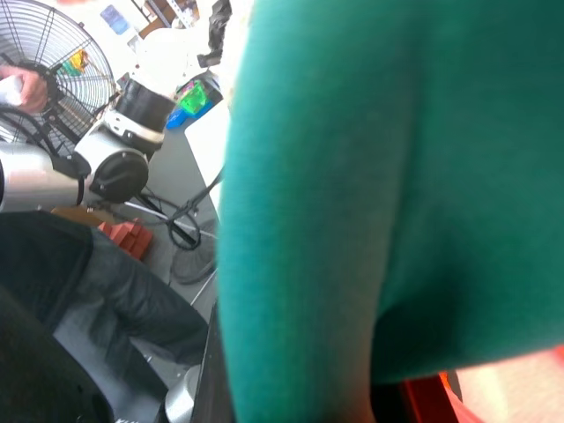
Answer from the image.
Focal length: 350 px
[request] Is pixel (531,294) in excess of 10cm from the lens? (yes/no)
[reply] no
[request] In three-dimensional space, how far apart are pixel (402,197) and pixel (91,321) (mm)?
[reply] 724mm
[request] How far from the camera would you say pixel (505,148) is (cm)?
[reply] 5.5cm
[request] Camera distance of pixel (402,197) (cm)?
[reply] 5.9cm
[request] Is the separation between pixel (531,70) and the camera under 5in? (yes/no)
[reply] yes
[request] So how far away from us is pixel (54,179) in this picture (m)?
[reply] 0.342m
